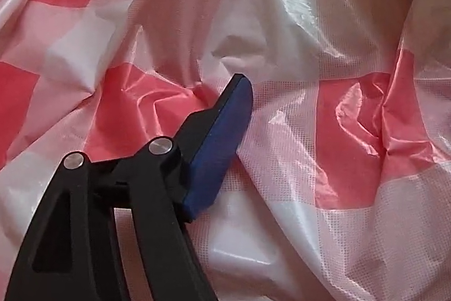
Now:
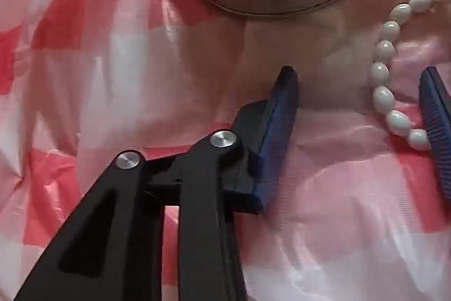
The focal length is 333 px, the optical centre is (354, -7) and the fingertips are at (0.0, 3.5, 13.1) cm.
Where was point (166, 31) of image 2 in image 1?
out of view
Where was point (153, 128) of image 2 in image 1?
[324, 60]
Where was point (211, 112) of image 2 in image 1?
[390, 50]
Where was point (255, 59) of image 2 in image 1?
[425, 15]
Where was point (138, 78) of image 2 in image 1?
[307, 14]
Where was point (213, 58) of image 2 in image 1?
[388, 6]
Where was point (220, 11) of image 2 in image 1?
out of view
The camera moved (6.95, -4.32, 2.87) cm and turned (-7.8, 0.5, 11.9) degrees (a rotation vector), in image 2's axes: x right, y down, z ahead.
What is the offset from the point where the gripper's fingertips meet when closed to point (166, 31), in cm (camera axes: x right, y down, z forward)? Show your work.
Same point in image 1: out of view, so can't triangulate
Depth by eye ≈ 13.1 cm
Right of the camera ≈ -8.4 cm
Down from the camera ≈ 1.7 cm
Offset = (right, down, depth) - fingertips = (-8.4, 1.7, 13.1) - (0.0, 3.5, 13.1) = (-8.4, -1.8, 0.0) cm
If I closed now, would that point be between the fingertips? no
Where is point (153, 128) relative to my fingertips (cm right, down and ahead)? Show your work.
Same point in image 1: (324, 60)
Lens distortion: too large to triangulate
Depth by eye ≈ 10.8 cm
Right of the camera ≈ -8.1 cm
Down from the camera ≈ 5.4 cm
Offset = (right, down, depth) - fingertips = (-8.1, 5.4, 10.8) - (0.0, 3.5, 13.1) = (-8.1, 1.9, -2.3) cm
If I closed now, would that point be between the fingertips? no
